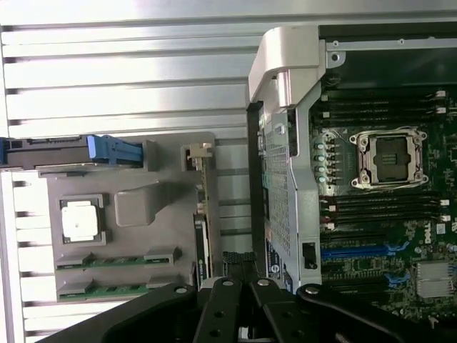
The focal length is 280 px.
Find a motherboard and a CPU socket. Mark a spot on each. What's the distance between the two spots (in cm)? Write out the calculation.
Motherboard: pixel (383, 144), depth ≈ 35.5 cm
CPU socket: pixel (390, 164), depth ≈ 35.7 cm
Offset in the image plane ≈ 2.8 cm
Depth offset = 35.7 - 35.5 = 0.2 cm
Total distance = √(offset in the image plane² + depth offset²) = √(2.8² + 0.2²) = 2.8 cm
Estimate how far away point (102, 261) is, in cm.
35.1
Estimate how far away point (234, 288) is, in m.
0.10
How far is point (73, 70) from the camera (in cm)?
36.3
